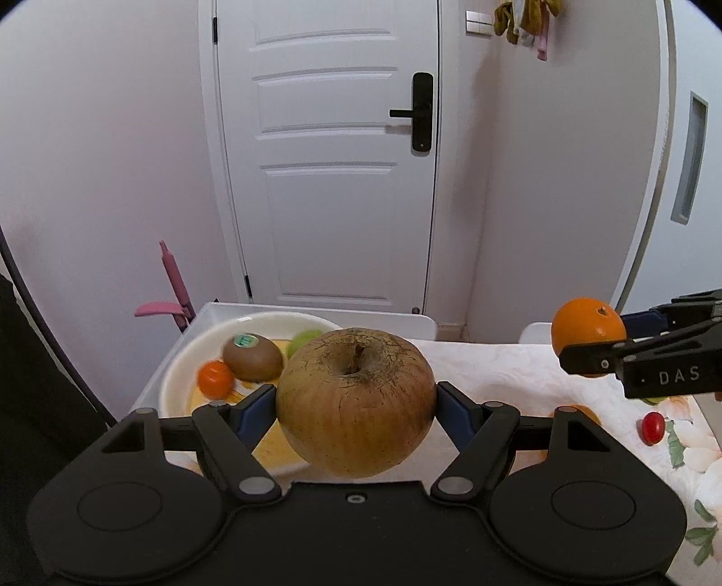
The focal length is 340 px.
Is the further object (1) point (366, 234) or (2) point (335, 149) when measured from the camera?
(1) point (366, 234)

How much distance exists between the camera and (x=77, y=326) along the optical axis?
22.47 inches

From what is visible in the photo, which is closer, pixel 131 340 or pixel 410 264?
pixel 131 340

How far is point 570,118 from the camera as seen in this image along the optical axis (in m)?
0.455

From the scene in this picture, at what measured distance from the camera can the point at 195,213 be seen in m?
1.055

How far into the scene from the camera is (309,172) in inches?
43.74

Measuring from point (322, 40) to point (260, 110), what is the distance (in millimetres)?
328

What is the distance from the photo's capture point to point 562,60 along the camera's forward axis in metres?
0.416

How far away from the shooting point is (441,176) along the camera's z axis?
1.063 m

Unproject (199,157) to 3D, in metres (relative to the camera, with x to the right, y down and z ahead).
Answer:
(-0.560, -0.555, 1.014)

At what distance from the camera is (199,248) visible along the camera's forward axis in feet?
3.641

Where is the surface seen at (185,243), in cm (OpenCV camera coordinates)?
(-57.9, -23.3, 101.9)

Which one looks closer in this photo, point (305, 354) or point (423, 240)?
point (305, 354)

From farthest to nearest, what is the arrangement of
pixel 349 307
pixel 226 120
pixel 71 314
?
pixel 349 307, pixel 226 120, pixel 71 314

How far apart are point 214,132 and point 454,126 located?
2.771 ft

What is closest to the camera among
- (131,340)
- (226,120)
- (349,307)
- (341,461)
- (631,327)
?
(341,461)

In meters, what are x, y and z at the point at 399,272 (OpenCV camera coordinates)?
(0.166, -0.159, 1.312)

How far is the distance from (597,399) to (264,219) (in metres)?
1.217

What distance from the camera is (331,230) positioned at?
1.237 m

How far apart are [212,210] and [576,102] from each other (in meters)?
1.205

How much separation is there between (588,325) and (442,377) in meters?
0.183

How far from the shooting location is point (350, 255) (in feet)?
4.246

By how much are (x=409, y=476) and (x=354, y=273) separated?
1128 millimetres
